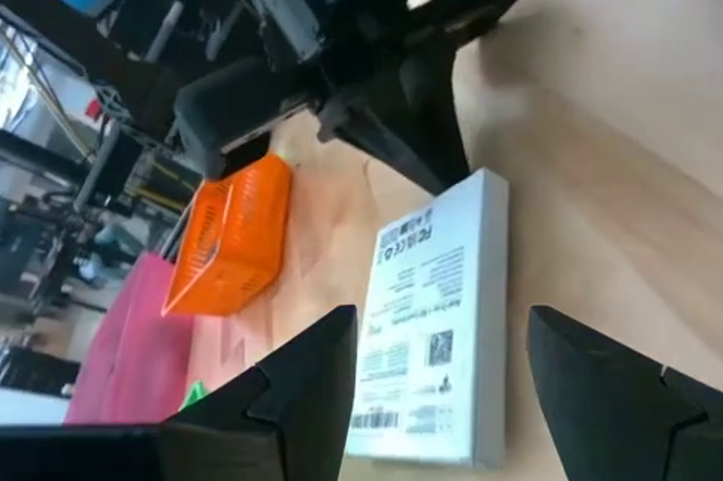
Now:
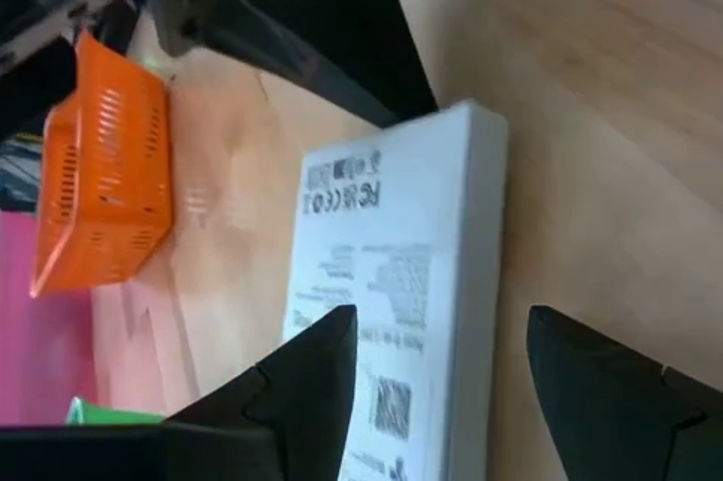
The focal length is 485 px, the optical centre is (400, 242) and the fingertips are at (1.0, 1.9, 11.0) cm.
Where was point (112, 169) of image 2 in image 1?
[245, 226]
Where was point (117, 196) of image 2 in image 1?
[244, 247]
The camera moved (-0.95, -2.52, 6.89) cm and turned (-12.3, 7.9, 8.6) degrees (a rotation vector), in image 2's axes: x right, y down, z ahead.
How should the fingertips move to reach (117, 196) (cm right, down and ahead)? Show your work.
Same point in image 1: (244, 247)
Lens distortion: too large to triangulate
Depth by eye: about 28.5 cm
Right of the camera: about -16.8 cm
Down from the camera: about -2.7 cm
From the fingertips = (right, down, depth) - fingertips = (-16.8, -2.7, 28.5) - (1.0, 1.9, 11.0) = (-17.8, -4.6, 17.5) cm
Is that point where the fingertips would close? no
